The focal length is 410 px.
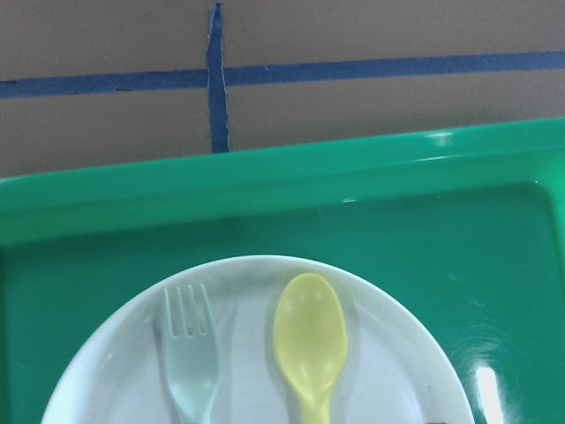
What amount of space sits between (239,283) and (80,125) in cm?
11.4

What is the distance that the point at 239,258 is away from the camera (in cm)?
18.2

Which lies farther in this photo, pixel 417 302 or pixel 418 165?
pixel 417 302

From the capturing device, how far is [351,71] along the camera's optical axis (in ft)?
0.71

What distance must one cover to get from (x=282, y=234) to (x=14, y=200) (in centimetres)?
11.5

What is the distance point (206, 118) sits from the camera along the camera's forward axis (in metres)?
0.21

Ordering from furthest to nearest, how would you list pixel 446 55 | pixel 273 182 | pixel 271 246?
pixel 446 55, pixel 271 246, pixel 273 182

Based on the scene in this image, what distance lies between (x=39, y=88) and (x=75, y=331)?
12.2cm

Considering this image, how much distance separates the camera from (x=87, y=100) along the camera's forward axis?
208mm

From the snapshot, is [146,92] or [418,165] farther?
[146,92]

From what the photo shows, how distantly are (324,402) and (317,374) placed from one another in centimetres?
1.3

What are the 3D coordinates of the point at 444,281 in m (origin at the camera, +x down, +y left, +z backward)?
(0.034, -0.081, -0.204)

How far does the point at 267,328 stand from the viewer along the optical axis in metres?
0.19

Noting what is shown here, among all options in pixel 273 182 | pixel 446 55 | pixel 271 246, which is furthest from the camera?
pixel 446 55

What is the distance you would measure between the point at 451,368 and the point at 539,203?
98 mm

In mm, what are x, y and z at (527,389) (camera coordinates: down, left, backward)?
(86, -120, -200)

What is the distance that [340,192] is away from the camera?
0.653ft

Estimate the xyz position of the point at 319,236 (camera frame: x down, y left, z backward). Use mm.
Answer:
(11, -18, -203)

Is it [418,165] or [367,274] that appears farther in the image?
[367,274]

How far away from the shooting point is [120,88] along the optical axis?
209 millimetres

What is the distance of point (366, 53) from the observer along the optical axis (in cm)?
21.9

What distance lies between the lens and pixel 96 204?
17.0 cm

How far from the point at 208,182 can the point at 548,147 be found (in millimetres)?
152
